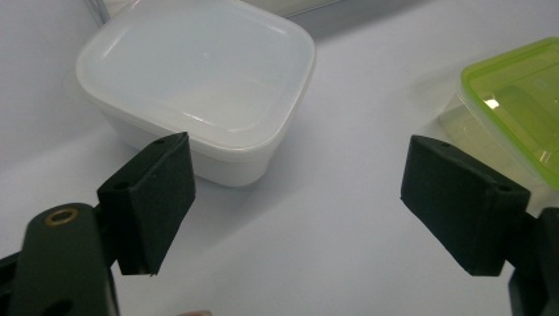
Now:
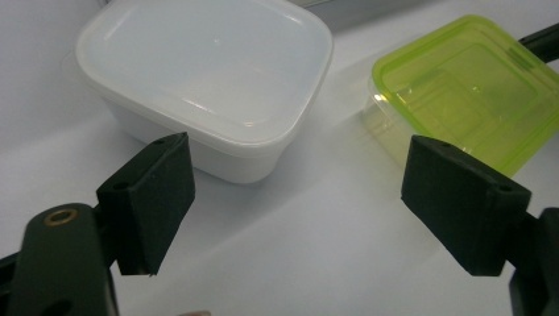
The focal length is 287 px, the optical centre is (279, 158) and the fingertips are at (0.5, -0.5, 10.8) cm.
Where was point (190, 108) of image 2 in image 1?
[181, 118]
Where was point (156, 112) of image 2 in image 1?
[150, 123]
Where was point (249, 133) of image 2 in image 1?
[238, 139]
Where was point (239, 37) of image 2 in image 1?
[227, 50]
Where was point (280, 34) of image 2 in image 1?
[265, 45]
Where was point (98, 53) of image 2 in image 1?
[96, 71]
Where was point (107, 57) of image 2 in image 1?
[104, 74]
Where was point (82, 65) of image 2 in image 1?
[81, 82]
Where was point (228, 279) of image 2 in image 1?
[227, 279]
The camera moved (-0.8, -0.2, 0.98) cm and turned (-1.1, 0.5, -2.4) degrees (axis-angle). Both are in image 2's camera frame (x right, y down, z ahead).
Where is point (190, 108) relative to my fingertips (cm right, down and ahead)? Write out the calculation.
Same point in image 1: (181, 118)
Lens distortion: small
With the camera's turn undone = (181, 118) rotated by (1.1, -0.5, 2.4) degrees = (180, 108)
Shift in x = 180 − 190 = -10 px
Pixels from centre = 180 − 279 = -99 px
Depth = (focal length × move right − pixels from centre × move ahead) ÷ shift = (287 × (-0.8) − (-99) × 0.98) ÷ (-10) = (-229.6 − (-97.02)) ÷ (-10) = -132.58 ÷ (-10) = 13.3 cm
Right of the camera = (x − centre x) × depth ÷ focal length = (190 − 279) × 13.3 ÷ 287 = -4.1 cm
Down from the camera = (y − centre y) × depth ÷ focal length = (108 − 158) × 13.3 ÷ 287 = -2.3 cm
From the fingertips = (right, down, depth) − fingertips = (-4.1, -2.3, 13.3) − (0.5, -0.5, 10.8) = (-4.6, -1.8, 2.5) cm
If I closed now, would that point be between the fingertips? no
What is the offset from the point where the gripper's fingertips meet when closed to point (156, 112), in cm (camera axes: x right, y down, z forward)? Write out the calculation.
Same point in image 1: (150, 123)
Lens distortion: small
With the camera's turn undone = (150, 123) rotated by (1.1, -0.5, 2.4) degrees = (148, 112)
Shift in x = 148 − 156 = -8 px, too small to triangulate
Depth by eye ≈ 13.8 cm
Right of the camera = (x − centre x) × depth ÷ focal length = (156 − 279) × 13.8 ÷ 287 = -5.9 cm
Down from the camera = (y − centre y) × depth ÷ focal length = (112 − 158) × 13.8 ÷ 287 = -2.2 cm
From the fingertips = (right, down, depth) − fingertips = (-5.9, -2.2, 13.8) − (0.5, -0.5, 10.8) = (-6.4, -1.7, 3.0) cm
If I closed now, would that point be between the fingertips? no
